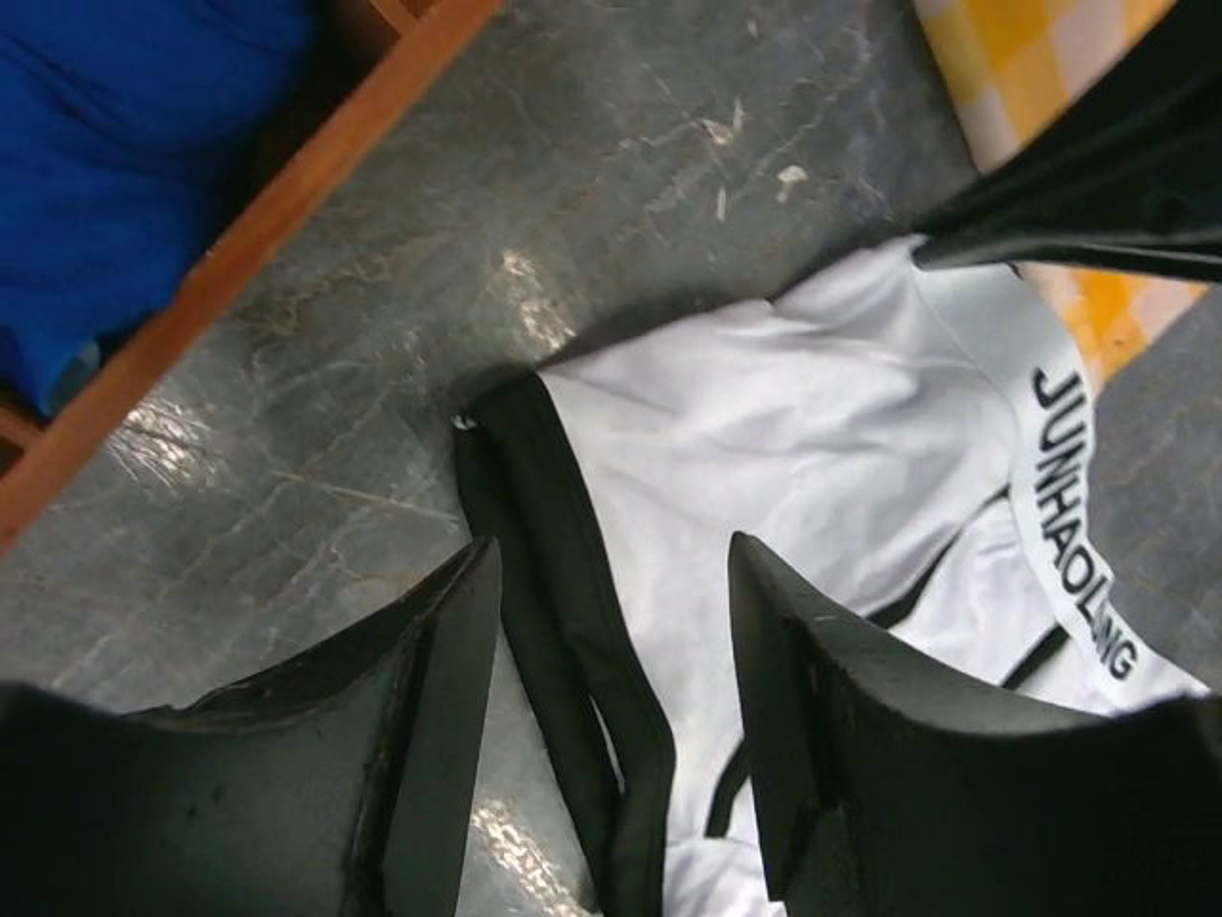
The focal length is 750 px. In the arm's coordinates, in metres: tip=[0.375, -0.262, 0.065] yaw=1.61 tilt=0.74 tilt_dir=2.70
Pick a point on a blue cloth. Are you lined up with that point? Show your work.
Blue cloth: pixel (134, 100)
Where the gripper would land if it went straight down: (554, 503)
Offset right in the image ≈ -0.072 m
Offset up in the image ≈ 0.079 m
Image right, in the arm's axes = (cos(yaw), sin(yaw)) = (cos(1.61), sin(1.61)) = (-0.039, 0.999)
Image up, in the arm's axes = (-sin(yaw), cos(yaw)) = (-0.999, -0.039)
Move = offset right · image right + offset up · image up = -0.072 · (-0.039, 0.999) + 0.079 · (-0.999, -0.039) = (-0.076, -0.075) m
New position = tip + move = (0.375, -0.262) + (-0.076, -0.075) = (0.299, -0.337) m
Distance to move = √((-0.076)² + (-0.075)²) = 0.107 m
Lined up (within 0.02 m)? 0.107 ≥ 0.02, so no
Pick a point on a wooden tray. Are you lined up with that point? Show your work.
Wooden tray: pixel (409, 39)
Where the gripper would land if it went straight down: (554, 503)
Offset right in the image ≈ -0.034 m
Offset up in the image ≈ 0.089 m
Image right, in the arm's axes = (cos(yaw), sin(yaw)) = (cos(1.61), sin(1.61)) = (-0.039, 0.999)
Image up, in the arm's axes = (-sin(yaw), cos(yaw)) = (-0.999, -0.039)
Move = offset right · image right + offset up · image up = -0.034 · (-0.039, 0.999) + 0.089 · (-0.999, -0.039) = (-0.088, -0.037) m
New position = tip + move = (0.375, -0.262) + (-0.088, -0.037) = (0.287, -0.299) m
Distance to move = √((-0.088)² + (-0.037)²) = 0.095 m
Lined up (within 0.02 m)? 0.095 ≥ 0.02, so no
